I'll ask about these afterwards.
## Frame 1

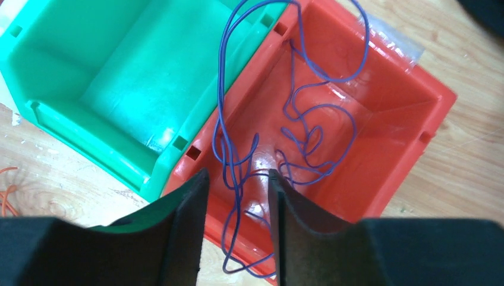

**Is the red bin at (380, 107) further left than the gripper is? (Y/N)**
N

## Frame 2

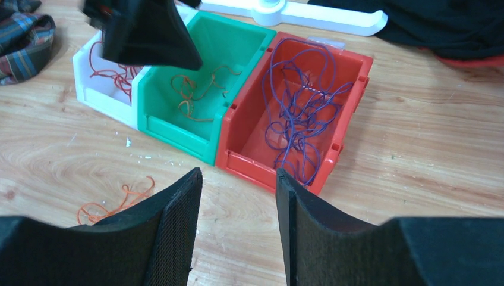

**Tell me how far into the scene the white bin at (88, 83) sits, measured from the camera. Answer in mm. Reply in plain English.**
Measured from the camera, the white bin at (88, 83) is 365 millimetres away.

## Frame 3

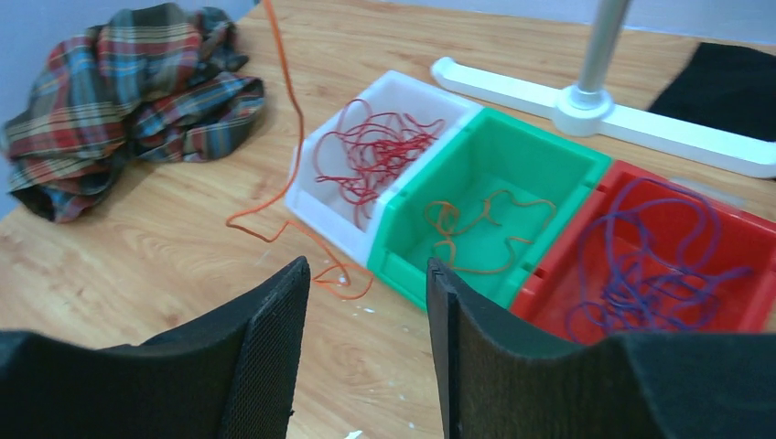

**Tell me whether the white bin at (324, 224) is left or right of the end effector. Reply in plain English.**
Measured against the claw, the white bin at (324, 224) lies left.

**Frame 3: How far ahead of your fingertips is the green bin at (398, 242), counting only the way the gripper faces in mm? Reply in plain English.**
Along where the gripper points, the separation between its tips and the green bin at (398, 242) is 125 millimetres.

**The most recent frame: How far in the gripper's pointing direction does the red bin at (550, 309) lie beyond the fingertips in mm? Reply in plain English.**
The forward distance from the fingertips along the approach axis to the red bin at (550, 309) is 70 millimetres.

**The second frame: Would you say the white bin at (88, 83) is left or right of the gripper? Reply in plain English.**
To line up with the white bin at (88, 83), the gripper must shift left.

